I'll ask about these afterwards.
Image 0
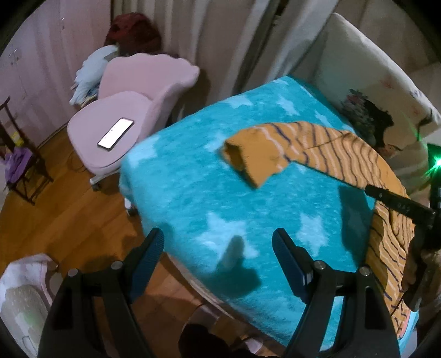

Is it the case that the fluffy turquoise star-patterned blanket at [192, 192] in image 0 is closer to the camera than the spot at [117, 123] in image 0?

yes

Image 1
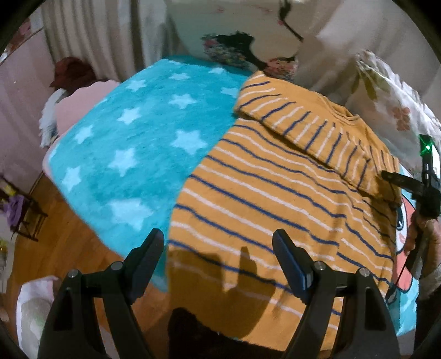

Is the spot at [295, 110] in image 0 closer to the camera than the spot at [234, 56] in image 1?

yes

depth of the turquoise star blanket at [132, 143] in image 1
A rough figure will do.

about 25cm

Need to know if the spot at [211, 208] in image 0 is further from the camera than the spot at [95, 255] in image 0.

no

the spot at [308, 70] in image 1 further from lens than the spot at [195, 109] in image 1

yes

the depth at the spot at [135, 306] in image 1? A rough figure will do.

about 69cm

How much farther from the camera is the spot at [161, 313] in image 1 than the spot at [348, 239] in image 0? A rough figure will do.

50cm

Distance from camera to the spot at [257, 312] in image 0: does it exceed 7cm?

yes

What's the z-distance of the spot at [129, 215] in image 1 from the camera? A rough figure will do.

about 19cm

